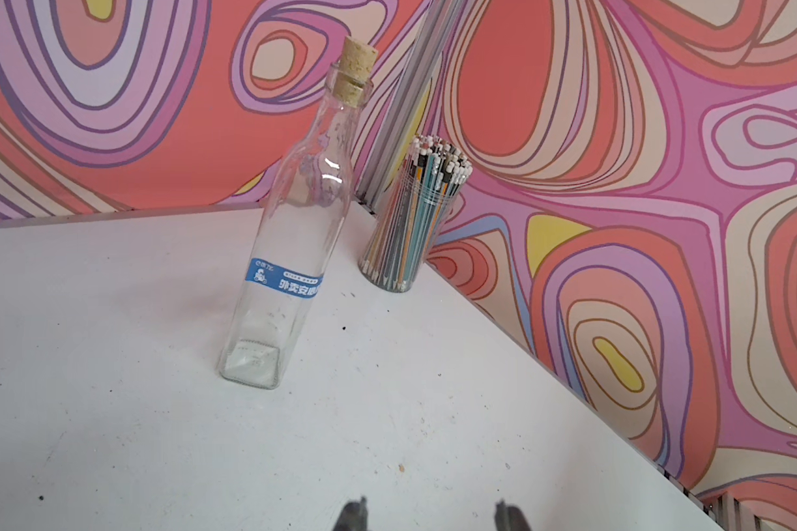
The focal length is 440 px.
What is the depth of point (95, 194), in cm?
47.6
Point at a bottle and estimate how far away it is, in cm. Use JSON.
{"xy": [311, 196], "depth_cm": 30.2}
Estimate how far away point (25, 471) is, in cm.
26.6
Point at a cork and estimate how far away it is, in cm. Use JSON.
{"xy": [358, 57], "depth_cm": 27.2}
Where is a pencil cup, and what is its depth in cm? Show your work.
Location: (406, 229)
Edge pixels: (379, 286), (427, 184)
Size in the image = √((427 - 379)² + (286 - 184)²) = 113 px
Actual size ≈ 14.8 cm
Distance = focal length × actual size / size in the image = 440 × 14.8 / 113 = 57.6 cm
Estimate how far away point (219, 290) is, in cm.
45.7
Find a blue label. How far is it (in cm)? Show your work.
Location: (293, 283)
Edge pixels: (248, 269), (317, 289)
Size in the image = √((317 - 248)² + (289 - 269)²) = 72 px
Actual size ≈ 5.2 cm
Distance = focal length × actual size / size in the image = 440 × 5.2 / 72 = 31.8 cm
